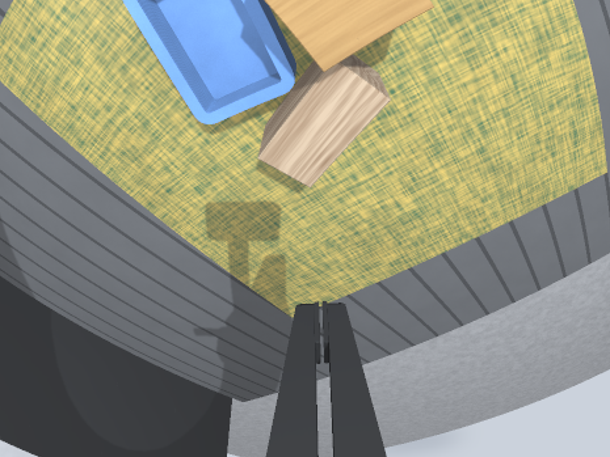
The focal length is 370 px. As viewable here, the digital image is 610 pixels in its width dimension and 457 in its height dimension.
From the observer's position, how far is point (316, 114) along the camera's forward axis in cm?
19.5

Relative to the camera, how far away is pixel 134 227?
0.320 m

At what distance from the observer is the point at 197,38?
203 millimetres

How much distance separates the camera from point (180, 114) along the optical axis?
244 millimetres

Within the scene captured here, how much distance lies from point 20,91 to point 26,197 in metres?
0.118

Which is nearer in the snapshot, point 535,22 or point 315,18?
point 315,18

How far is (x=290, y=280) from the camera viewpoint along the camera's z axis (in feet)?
1.206

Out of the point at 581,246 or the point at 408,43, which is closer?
the point at 408,43

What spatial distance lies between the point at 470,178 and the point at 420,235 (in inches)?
2.80

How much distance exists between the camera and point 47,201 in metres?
0.297

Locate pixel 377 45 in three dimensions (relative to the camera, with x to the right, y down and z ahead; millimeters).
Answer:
(44, -115, 209)

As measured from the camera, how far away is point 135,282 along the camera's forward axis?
378 millimetres

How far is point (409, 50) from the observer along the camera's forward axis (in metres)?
0.209

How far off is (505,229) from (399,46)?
205 mm

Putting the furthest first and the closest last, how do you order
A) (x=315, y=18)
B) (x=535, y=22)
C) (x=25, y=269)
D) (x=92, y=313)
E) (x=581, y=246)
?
(x=92, y=313)
(x=25, y=269)
(x=581, y=246)
(x=535, y=22)
(x=315, y=18)

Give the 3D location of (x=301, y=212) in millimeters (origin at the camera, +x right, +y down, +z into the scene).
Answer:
(-3, -13, 306)

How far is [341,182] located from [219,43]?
138 mm
